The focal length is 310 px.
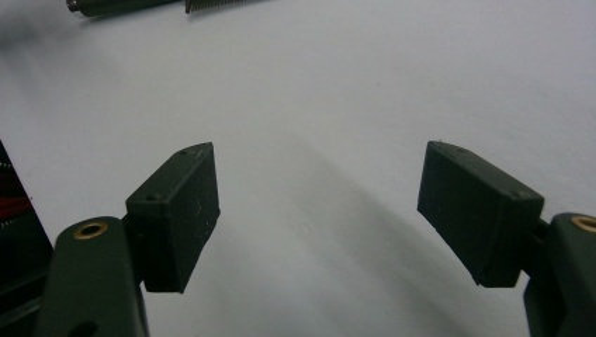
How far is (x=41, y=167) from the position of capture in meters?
0.20

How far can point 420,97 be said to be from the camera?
15.7 centimetres

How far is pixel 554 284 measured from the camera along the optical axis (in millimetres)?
62

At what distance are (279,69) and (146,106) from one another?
0.305 ft

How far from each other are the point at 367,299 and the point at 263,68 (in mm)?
146

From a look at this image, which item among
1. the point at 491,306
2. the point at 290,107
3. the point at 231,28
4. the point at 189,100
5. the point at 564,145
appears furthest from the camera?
the point at 231,28

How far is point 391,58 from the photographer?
17.4 cm

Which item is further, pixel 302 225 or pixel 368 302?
pixel 302 225

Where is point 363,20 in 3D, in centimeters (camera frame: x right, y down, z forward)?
(4.2, -9.4, 19.4)

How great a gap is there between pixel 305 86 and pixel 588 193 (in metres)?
0.14

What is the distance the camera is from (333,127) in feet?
0.53

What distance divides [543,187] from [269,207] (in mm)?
117

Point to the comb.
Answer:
[127,6]

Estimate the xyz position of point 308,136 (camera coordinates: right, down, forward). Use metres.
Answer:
(0.006, -0.017, 0.162)

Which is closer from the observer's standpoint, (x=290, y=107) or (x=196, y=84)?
(x=290, y=107)

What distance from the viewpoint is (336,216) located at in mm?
138

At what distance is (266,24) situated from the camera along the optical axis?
214mm

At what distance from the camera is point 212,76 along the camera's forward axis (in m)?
0.20
